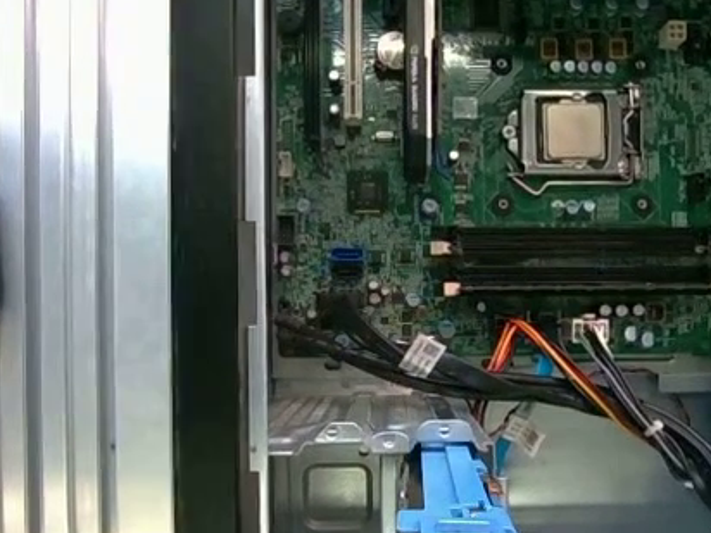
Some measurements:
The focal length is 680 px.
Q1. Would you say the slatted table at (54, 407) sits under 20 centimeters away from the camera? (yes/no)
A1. no

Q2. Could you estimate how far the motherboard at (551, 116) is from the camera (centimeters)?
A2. 35.7

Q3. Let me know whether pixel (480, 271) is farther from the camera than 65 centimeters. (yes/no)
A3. no

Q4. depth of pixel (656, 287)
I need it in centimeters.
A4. 34.6

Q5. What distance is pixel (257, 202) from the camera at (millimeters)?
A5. 213

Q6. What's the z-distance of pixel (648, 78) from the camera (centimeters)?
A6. 35.9

